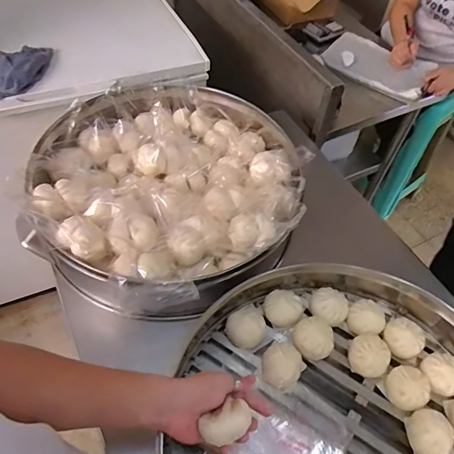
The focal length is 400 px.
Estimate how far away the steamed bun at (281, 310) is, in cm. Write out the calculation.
Endpoints: (263, 308), (305, 308)
True size ≈ 7.4 cm
Size in pixels = 305 - 263 = 42 px
Distance from the camera = focal length * true size / size in pixels = 400 * 7.4 / 42 = 70.5 cm
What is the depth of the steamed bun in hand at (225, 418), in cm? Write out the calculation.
Endpoints: (203, 440), (249, 406)
True size ≈ 7.2 cm
Size in pixels = sqrt((249 - 203)^2 + (440 - 406)^2) = 57 px
Distance from the camera = focal length * true size / size in pixels = 400 * 7.2 / 57 = 50.5 cm
